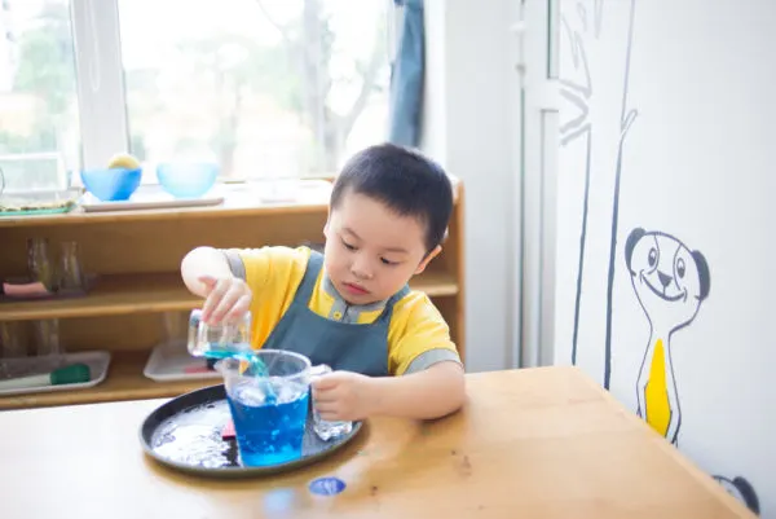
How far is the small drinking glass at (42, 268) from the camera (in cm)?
240.0
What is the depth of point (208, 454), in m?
0.949
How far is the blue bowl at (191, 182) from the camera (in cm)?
238.1
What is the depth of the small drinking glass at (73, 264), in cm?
241.0
